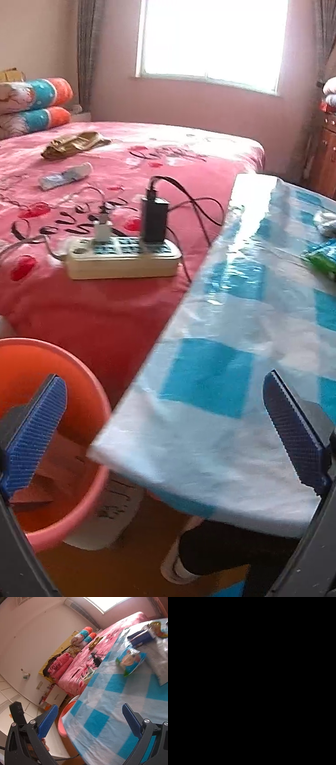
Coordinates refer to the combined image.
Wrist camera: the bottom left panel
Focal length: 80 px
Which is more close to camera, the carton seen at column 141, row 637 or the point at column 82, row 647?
the carton seen at column 141, row 637
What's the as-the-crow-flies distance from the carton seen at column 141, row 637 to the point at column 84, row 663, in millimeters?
820 millimeters
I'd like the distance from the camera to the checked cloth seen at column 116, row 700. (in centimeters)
16 centimeters
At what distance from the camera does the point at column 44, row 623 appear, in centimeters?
197 centimeters
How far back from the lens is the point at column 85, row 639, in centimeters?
192 centimeters
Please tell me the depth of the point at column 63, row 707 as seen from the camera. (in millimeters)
1807 millimeters
